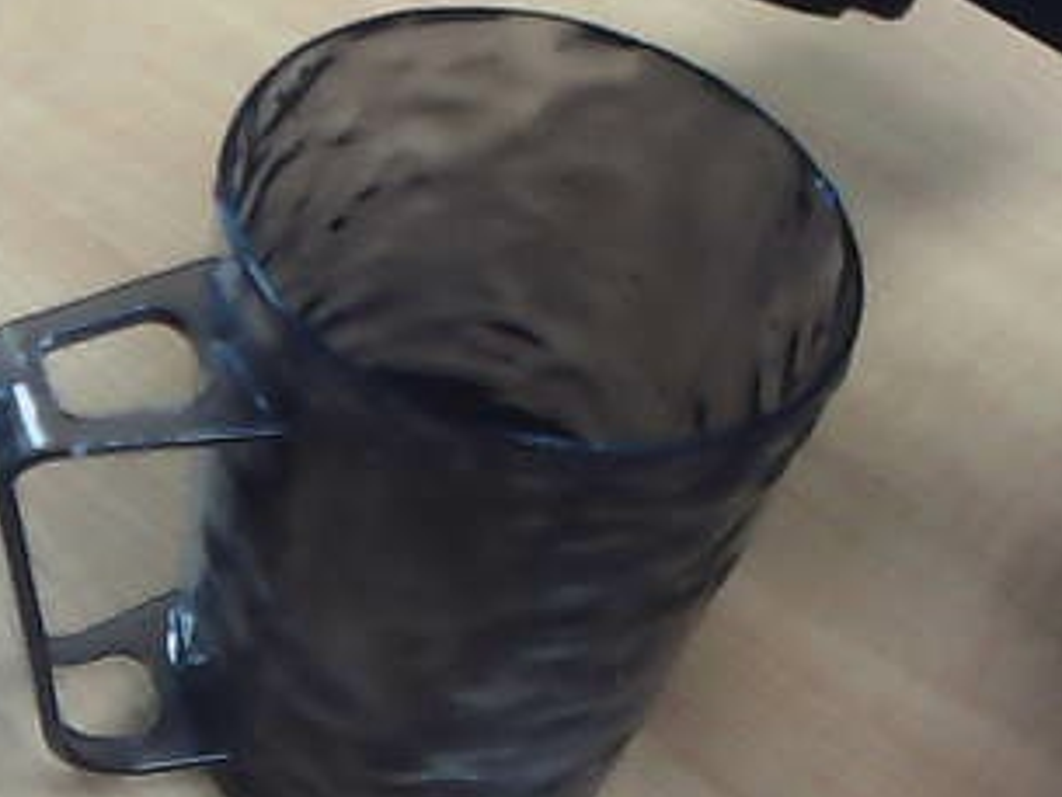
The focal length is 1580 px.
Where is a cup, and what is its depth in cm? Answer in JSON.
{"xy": [524, 318], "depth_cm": 24.1}
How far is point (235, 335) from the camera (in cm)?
17.3
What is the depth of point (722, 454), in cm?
16.2
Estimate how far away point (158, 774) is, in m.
0.226
